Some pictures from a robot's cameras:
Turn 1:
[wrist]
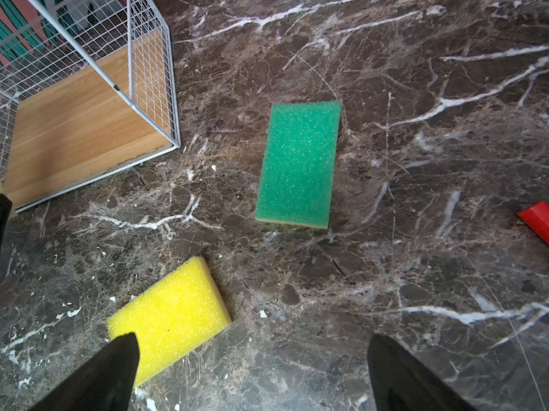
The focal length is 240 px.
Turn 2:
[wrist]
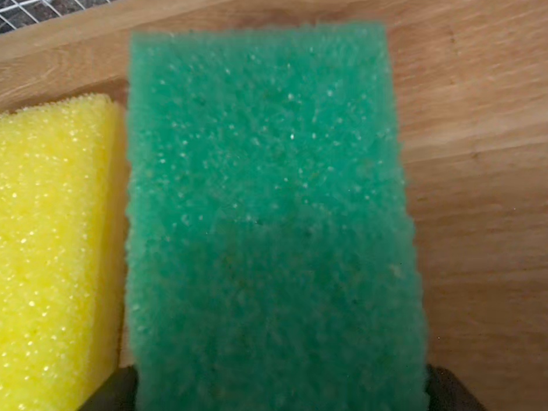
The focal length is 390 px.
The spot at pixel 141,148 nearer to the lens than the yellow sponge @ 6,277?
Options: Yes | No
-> Yes
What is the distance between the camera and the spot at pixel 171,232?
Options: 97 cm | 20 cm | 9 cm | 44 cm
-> 9 cm
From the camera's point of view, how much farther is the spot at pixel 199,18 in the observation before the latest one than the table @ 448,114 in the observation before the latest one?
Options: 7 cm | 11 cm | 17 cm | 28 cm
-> 11 cm
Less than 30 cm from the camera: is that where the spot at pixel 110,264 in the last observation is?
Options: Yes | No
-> Yes
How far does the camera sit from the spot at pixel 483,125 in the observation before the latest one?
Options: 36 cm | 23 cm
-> 23 cm
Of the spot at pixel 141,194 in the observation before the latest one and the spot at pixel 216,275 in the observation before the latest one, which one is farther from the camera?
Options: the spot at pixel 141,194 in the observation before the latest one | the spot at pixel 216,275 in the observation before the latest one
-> the spot at pixel 141,194 in the observation before the latest one
